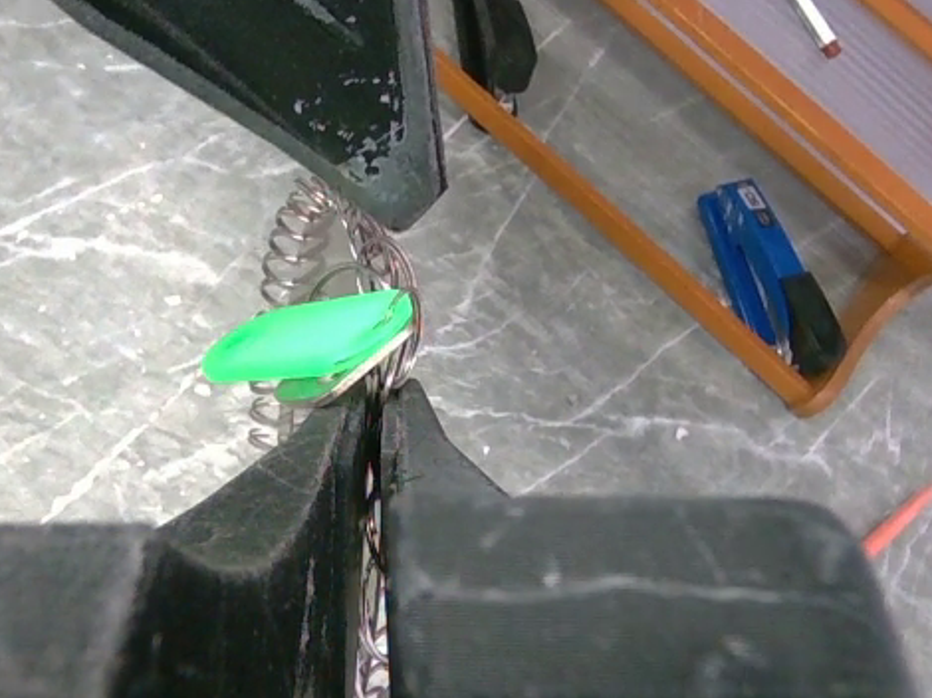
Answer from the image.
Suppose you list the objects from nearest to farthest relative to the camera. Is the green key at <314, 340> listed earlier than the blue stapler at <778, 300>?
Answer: yes
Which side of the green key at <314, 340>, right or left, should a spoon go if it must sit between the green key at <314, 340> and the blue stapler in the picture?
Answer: right
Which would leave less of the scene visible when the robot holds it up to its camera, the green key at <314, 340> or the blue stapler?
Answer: the blue stapler
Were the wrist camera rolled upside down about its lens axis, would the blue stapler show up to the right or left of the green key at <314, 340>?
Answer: left
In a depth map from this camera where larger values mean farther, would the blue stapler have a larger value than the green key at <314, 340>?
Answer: yes
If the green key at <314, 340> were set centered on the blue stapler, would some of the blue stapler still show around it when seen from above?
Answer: yes
